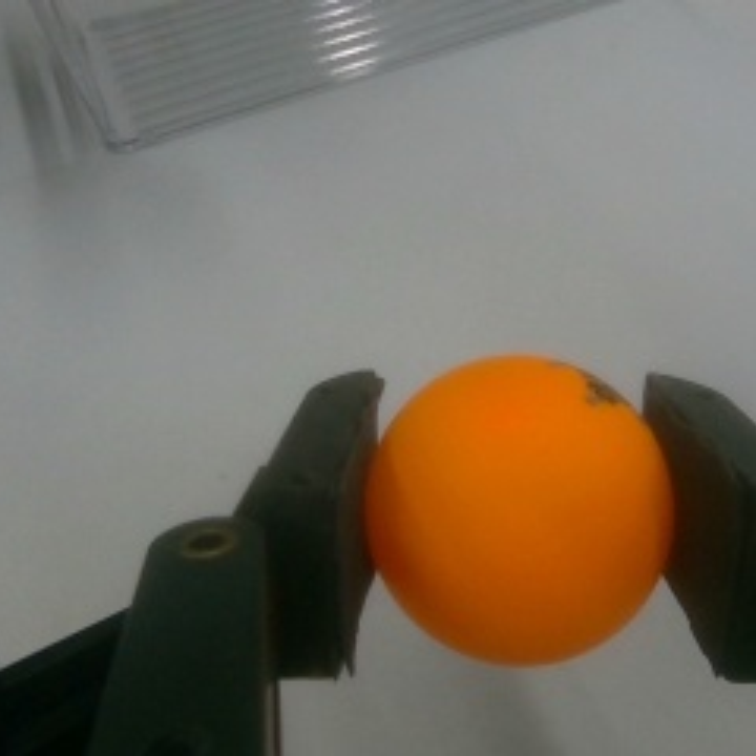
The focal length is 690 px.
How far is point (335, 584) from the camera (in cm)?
7.0
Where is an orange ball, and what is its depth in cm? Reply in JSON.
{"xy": [518, 502], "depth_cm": 7.3}
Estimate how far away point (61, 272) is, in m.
0.22
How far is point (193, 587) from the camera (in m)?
0.06
